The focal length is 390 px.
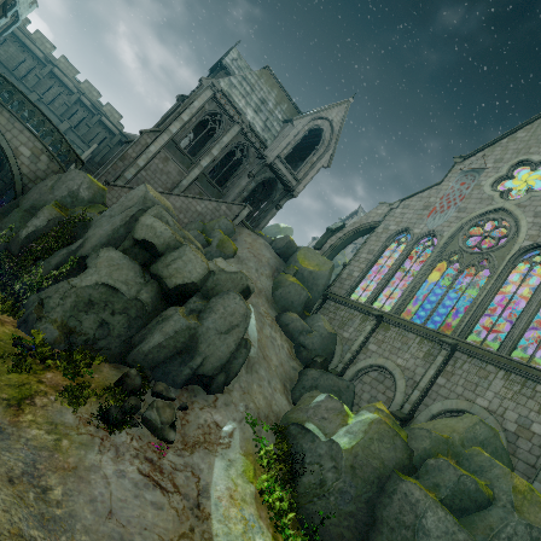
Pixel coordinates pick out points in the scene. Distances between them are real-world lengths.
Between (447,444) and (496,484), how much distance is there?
6.56ft

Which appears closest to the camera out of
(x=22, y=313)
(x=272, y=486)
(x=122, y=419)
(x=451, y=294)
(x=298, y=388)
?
(x=122, y=419)

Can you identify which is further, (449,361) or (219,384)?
(449,361)

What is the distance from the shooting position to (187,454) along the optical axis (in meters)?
12.0

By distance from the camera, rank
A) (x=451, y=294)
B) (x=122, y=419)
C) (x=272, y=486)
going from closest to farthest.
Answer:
(x=122, y=419)
(x=272, y=486)
(x=451, y=294)

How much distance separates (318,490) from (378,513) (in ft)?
6.62

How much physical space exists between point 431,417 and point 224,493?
11.1 metres

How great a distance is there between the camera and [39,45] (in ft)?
122

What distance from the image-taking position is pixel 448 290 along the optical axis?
23.1 metres

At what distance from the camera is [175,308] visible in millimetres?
15326

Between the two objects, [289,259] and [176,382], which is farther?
[289,259]

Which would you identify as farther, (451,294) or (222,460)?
(451,294)

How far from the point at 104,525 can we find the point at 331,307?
21.0 meters

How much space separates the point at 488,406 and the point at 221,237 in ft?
55.0

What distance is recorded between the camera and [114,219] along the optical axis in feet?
60.5

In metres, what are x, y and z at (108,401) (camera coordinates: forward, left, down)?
(12.08, 5.16, 4.12)

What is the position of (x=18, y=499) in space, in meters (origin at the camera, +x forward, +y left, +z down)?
(7.46, 4.95, 4.47)

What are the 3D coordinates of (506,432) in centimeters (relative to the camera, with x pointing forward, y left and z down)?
(1636, -944, 651)

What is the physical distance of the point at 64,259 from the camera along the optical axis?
701 inches

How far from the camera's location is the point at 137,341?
14.8 meters

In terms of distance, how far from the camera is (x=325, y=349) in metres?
24.3

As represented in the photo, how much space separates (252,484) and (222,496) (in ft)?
4.99

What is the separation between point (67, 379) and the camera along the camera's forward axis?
12.0m
